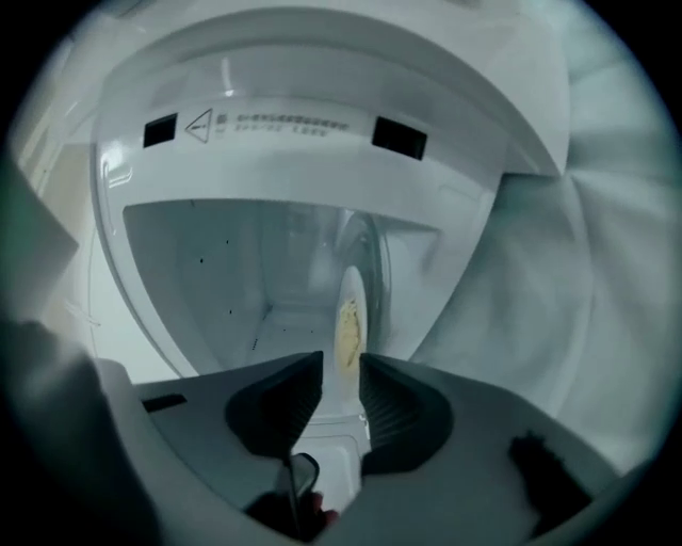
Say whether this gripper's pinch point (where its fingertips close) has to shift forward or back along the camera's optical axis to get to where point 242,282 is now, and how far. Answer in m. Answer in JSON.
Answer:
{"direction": "forward", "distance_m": 0.143}

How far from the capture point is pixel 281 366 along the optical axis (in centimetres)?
6.5

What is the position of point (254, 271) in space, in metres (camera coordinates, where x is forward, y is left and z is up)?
(0.294, 0.171, 0.003)

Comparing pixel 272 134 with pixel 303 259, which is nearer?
pixel 272 134

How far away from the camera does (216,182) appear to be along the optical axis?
1.86 inches

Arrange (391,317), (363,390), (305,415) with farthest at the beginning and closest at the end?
(391,317)
(363,390)
(305,415)

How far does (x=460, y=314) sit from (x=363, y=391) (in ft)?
0.28

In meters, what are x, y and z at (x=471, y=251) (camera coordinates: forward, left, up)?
(0.078, -0.076, 0.013)

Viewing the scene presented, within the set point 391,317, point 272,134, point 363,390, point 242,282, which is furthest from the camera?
point 242,282

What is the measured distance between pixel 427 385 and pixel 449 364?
2.81 inches

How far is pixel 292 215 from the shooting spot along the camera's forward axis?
0.983ft

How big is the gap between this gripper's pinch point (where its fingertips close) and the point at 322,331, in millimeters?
269

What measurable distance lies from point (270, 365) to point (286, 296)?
1.138 ft

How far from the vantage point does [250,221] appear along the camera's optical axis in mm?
260

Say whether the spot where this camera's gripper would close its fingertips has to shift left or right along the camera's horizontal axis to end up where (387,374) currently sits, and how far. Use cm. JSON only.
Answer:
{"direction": "right", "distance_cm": 2.9}

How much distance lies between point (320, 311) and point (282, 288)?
111 millimetres

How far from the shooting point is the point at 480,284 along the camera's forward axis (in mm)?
83

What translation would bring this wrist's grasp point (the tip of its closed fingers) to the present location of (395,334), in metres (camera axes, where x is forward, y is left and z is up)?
(0.008, -0.049, 0.006)

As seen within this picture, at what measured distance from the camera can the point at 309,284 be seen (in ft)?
1.27

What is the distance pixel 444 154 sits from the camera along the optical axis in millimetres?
52

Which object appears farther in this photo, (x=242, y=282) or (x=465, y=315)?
(x=242, y=282)

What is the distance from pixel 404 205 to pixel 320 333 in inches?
13.51

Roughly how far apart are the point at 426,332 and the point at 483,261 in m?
0.06

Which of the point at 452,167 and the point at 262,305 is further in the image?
the point at 262,305

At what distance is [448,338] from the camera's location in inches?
4.07

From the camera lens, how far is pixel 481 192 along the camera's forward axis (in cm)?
6.1

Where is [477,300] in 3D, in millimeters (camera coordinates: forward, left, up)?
(83, -87, -18)
